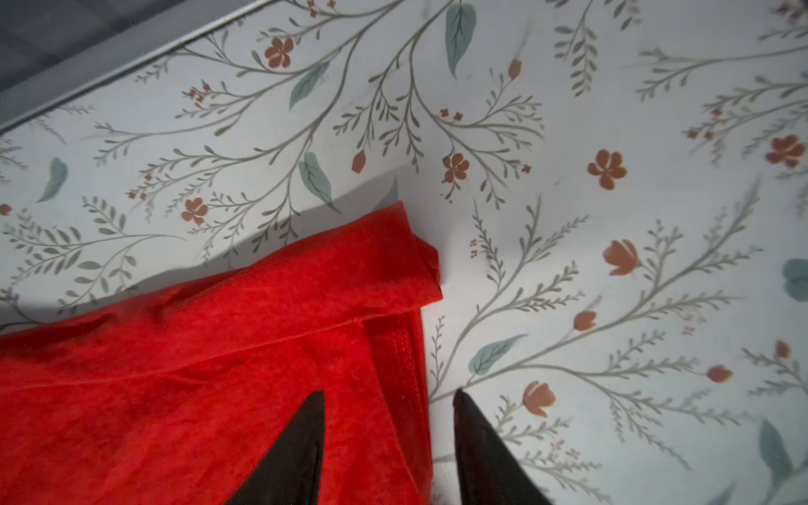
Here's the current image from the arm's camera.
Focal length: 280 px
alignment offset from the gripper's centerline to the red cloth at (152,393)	left: 12.9 centimeters, down: 5.1 centimeters
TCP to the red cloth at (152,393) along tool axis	4.5 centimeters
